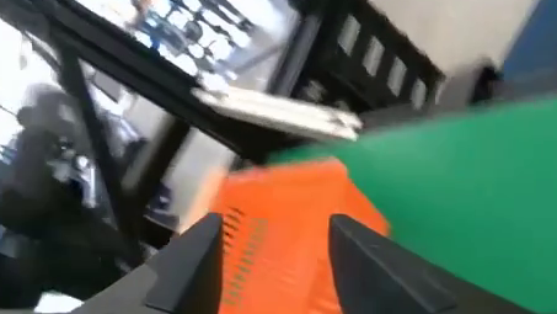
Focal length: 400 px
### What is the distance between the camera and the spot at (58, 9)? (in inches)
~12 in.

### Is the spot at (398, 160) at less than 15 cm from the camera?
No.

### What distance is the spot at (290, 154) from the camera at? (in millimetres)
~397 mm.

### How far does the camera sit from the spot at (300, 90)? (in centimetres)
~47 cm.

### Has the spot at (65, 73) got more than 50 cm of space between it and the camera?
No.

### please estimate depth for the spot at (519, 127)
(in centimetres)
~22 cm.

